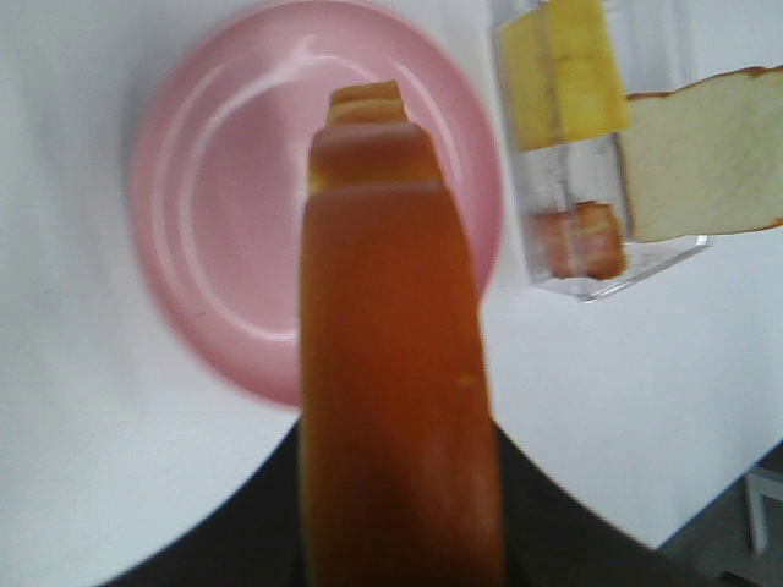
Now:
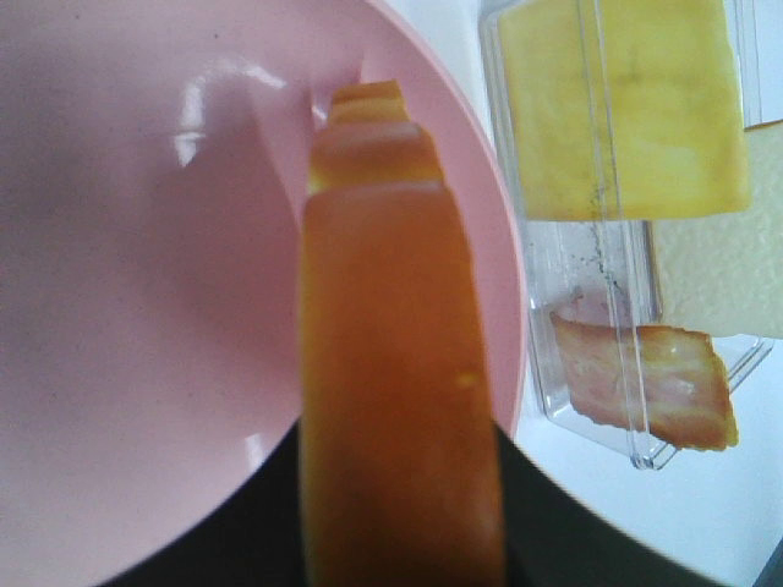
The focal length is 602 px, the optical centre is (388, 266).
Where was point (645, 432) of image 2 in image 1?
[584, 276]
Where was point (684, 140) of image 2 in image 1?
[591, 91]
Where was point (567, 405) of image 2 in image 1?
[549, 277]
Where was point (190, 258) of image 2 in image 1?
hidden
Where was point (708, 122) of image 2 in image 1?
[602, 80]
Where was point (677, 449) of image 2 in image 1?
[602, 285]
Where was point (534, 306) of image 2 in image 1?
[525, 209]
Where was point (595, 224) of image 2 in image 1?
[551, 147]
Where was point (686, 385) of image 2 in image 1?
[601, 239]
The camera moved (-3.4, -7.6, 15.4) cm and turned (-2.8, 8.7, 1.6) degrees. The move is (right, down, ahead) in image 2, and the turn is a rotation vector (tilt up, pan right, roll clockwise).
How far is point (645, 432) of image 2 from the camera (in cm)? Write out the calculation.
Match in image 1: (584, 276)
Lens distortion: small
Without the rotation = (584, 276) rotated by (2.8, -8.7, -1.6) degrees = (487, 243)
Disparity in y = 243 - 432 = -189 px
Pixels from centre = 243 - 266 = -23 px
Depth = (focal length × move down - pixels from centre × move ahead) / disparity = (602 × (-7.6) - (-23) × 15.4) / (-189) = (-4575.2 - (-354.2)) / (-189) = -4221 / (-189) = 22.3 cm
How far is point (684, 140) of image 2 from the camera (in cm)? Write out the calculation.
Match in image 1: (591, 91)
Lens distortion: small
Without the rotation = (591, 91) rotated by (2.8, -8.7, -1.6) degrees = (491, 62)
Disparity in x = 491 - 684 = -193 px
Pixels from centre = 491 - 388 = 103 px
Depth = (focal length × move right - pixels from centre × move ahead) / disparity = (602 × (-3.4) - 103 × 15.4) / (-193) = (-2046.8 - 1586.2) / (-193) = -3633 / (-193) = 18.8 cm
